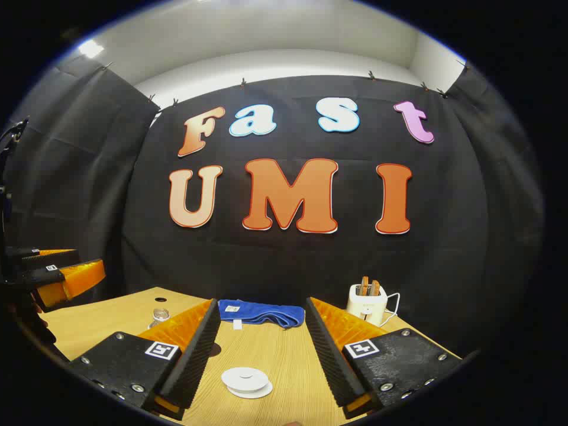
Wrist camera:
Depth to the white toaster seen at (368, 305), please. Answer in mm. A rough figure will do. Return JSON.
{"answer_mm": 439}

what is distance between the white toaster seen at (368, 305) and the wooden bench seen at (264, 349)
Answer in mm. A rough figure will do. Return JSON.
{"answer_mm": 326}

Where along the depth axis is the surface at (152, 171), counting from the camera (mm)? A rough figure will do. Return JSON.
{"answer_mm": 849}

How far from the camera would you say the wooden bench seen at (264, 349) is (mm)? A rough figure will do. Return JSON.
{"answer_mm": 399}

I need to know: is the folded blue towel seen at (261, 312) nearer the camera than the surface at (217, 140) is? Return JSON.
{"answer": true}

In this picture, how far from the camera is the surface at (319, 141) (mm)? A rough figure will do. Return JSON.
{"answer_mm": 748}

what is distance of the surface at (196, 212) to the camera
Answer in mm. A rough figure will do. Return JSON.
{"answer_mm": 764}

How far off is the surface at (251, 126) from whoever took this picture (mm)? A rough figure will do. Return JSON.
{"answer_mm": 832}

